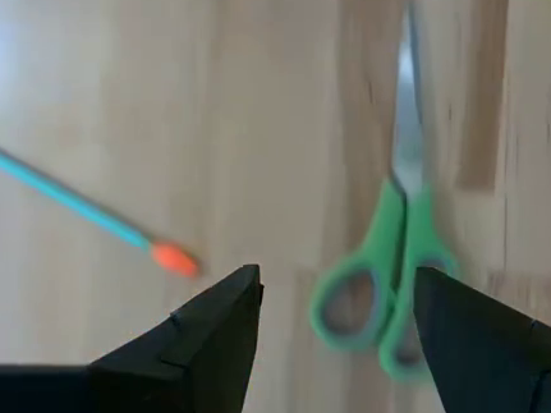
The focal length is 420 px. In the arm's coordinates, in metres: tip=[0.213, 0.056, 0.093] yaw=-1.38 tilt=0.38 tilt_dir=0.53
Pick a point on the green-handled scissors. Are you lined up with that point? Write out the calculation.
Green-handled scissors: at (402, 247)
Where the gripper would land: (354, 252)
Offset right in the picture ≈ 0.024 m
Offset up in the picture ≈ 0.003 m
Picture right, in the arm's axes = (cos(yaw), sin(yaw)) = (cos(-1.38), sin(-1.38)) = (0.190, -0.982)
Picture up, in the arm's axes = (-sin(yaw), cos(yaw)) = (0.982, 0.190)
Move = offset right * picture right + offset up * picture up = 0.024 * (0.190, -0.982) + 0.003 * (0.982, 0.190) = (0.008, -0.023) m
Target = tip + move = (0.213, 0.056) + (0.008, -0.023) = (0.221, 0.033) m
Length of the move = sqrt(0.008^2 + (-0.023)^2) = 0.024 m
Lined up (within 0.02 m)? 0.024 >= 0.02, so no
